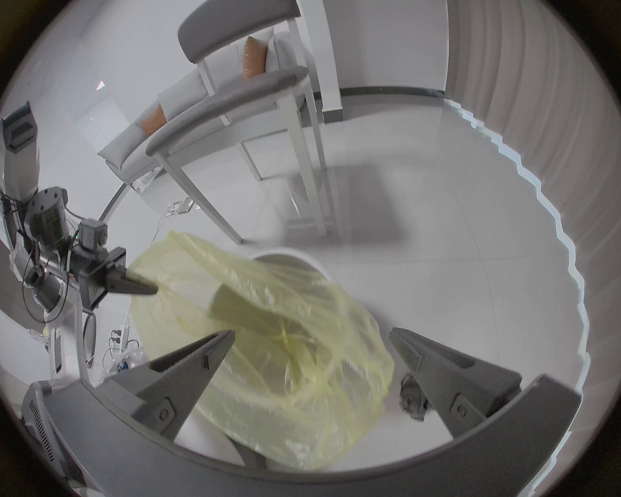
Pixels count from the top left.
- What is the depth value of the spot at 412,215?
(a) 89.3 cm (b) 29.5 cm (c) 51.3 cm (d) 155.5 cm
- c
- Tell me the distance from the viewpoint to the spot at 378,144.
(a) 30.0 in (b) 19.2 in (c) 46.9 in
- a
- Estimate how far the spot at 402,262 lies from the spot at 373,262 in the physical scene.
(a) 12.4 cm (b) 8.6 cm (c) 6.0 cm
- b
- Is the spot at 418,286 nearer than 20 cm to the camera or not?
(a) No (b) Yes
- a
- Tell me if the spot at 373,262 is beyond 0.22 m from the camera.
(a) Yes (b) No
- a
